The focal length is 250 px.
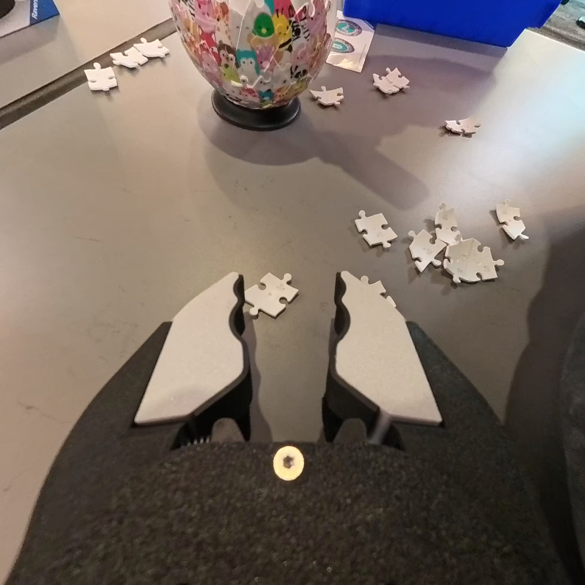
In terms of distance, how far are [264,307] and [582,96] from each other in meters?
0.540

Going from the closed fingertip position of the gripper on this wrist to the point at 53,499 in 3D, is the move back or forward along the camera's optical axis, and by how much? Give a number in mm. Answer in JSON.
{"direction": "back", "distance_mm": 96}

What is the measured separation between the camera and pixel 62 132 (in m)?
0.210

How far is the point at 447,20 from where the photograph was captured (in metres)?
0.353

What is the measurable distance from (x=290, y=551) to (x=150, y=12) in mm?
497

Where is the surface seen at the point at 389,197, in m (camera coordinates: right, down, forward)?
(0.089, -0.086, 0.224)

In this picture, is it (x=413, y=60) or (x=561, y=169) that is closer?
(x=561, y=169)

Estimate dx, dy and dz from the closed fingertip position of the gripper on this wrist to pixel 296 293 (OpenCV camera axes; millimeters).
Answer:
(4, 10, 31)

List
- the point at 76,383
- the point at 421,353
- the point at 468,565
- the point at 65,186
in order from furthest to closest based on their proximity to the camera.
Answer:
the point at 65,186 > the point at 76,383 > the point at 421,353 > the point at 468,565

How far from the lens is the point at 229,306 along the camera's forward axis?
9.9 centimetres

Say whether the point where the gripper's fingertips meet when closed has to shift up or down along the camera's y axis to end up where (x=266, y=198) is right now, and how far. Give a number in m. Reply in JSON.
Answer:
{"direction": "up", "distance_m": 0.070}

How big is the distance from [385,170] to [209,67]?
0.556 feet

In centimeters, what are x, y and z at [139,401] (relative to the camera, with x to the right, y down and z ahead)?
(-4.0, 2.9, 6.4)

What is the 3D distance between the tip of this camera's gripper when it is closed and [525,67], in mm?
515

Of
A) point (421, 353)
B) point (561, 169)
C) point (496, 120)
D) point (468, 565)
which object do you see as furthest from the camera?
point (496, 120)

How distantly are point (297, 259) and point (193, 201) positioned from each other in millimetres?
97

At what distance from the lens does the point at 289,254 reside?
0.618 feet

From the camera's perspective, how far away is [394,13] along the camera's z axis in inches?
13.79

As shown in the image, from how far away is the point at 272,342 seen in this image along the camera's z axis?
6.31 inches

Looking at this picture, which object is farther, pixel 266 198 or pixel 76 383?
pixel 266 198

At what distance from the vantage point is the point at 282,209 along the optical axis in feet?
0.673

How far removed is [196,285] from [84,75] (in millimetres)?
263

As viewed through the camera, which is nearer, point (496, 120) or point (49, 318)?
point (49, 318)

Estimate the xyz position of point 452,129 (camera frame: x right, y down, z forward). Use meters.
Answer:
(0.177, -0.181, 0.272)

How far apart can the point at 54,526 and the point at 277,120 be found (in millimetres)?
288

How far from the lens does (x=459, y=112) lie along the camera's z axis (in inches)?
11.50

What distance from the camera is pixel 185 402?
64 mm
